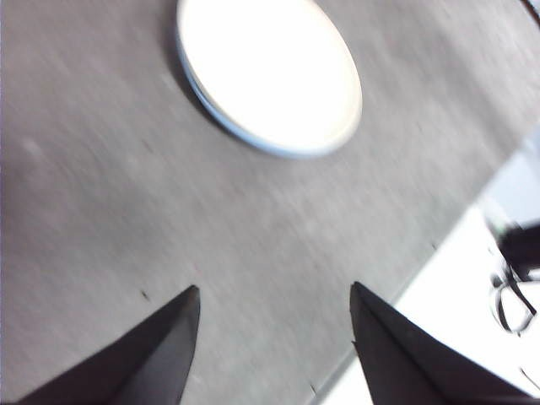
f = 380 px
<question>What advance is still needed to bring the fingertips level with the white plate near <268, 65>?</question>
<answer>12.9in</answer>
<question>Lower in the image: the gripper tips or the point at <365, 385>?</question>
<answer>The point at <365, 385></answer>
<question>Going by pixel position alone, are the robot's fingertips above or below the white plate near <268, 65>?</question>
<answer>Below</answer>
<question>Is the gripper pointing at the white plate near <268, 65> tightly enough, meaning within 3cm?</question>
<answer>Nope</answer>
